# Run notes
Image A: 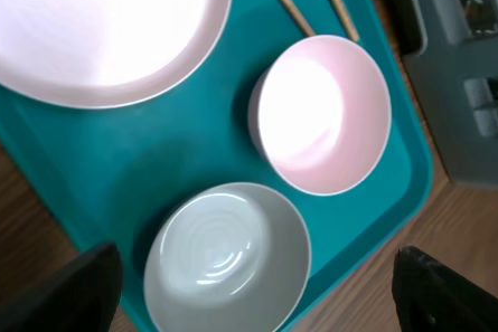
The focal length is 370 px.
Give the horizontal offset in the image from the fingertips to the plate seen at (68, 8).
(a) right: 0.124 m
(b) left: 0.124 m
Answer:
(b)
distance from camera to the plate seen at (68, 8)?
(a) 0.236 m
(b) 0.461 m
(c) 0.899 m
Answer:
(a)
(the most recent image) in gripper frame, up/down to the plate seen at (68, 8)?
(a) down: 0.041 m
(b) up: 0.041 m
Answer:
(b)
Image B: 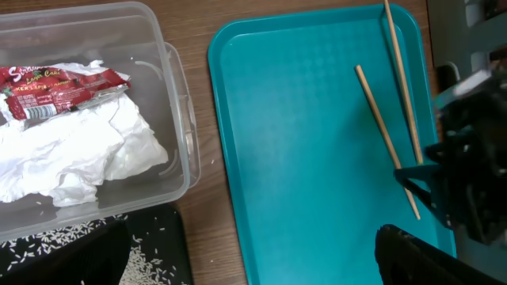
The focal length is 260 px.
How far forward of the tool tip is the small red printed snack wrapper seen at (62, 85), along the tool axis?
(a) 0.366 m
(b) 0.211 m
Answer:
(b)
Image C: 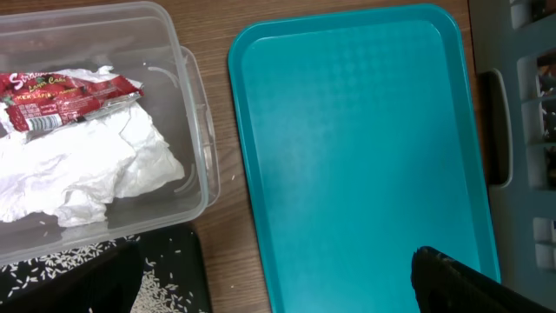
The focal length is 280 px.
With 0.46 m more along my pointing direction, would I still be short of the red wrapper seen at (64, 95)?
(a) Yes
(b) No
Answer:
(b)
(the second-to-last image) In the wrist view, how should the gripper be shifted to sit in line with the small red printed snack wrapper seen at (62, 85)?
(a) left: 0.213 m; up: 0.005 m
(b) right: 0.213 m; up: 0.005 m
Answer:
(a)
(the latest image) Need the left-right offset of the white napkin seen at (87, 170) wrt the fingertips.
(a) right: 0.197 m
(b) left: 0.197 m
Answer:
(b)
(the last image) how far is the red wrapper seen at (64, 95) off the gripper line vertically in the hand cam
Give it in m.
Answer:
Up: 0.004 m
